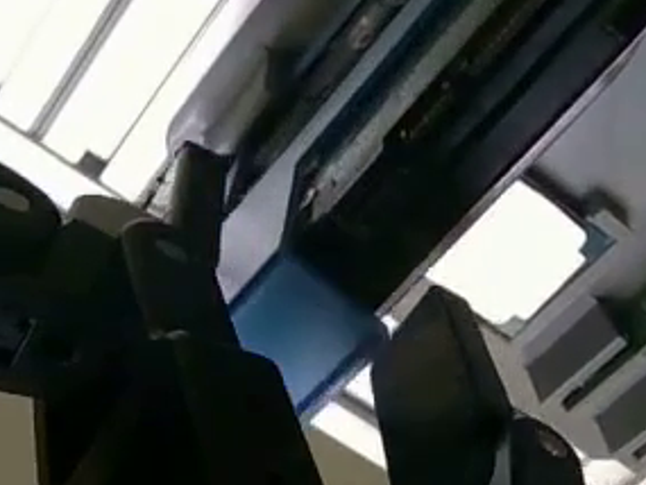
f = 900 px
Quick one: depth of the surface at x=454, y=216?

129mm

Report the depth value at the surface at x=479, y=130.

123mm

What's the camera's distance to the surface at x=53, y=64?

276mm

Camera distance of the surface at x=542, y=320?

301mm

